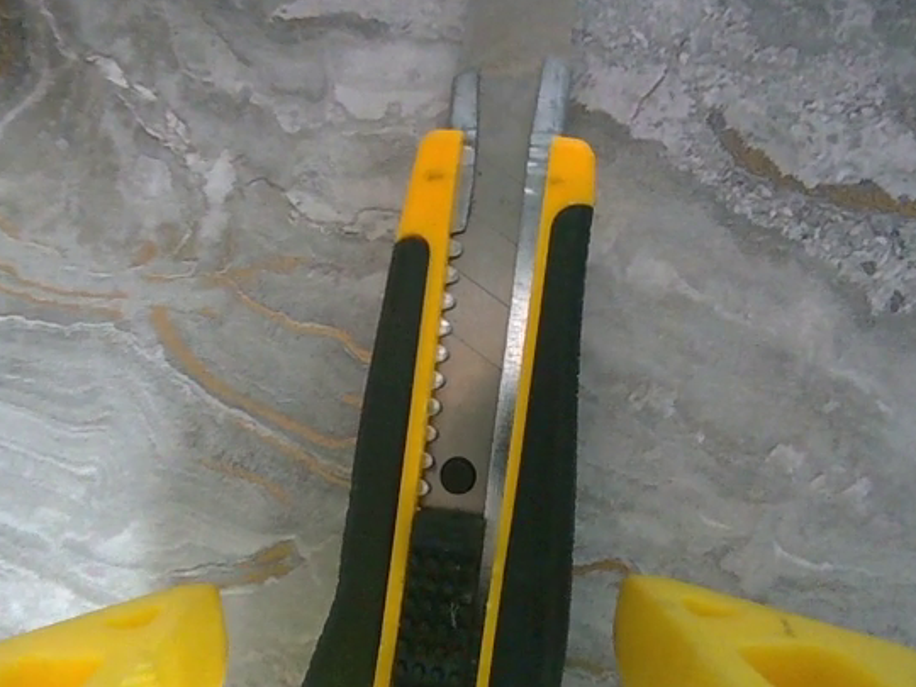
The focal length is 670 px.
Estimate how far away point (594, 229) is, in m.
0.113
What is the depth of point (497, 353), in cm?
9.6
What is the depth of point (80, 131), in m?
0.128
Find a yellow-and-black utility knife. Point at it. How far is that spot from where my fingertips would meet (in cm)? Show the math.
Where the fingertips would meet: at (421, 612), depth ≈ 9.3 cm
Yellow-and-black utility knife: at (436, 665), depth ≈ 8.6 cm
Ahead = object depth - fingertip depth = 8.6 - 9.3 = -0.7 cm
Right of the fingertips ≈ 0.2 cm
Down from the fingertips ≈ 0.4 cm
Total distance = √(ahead² + right² + down²) = √((-0.7)² + 0.2² + 0.4²) = 0.8 cm
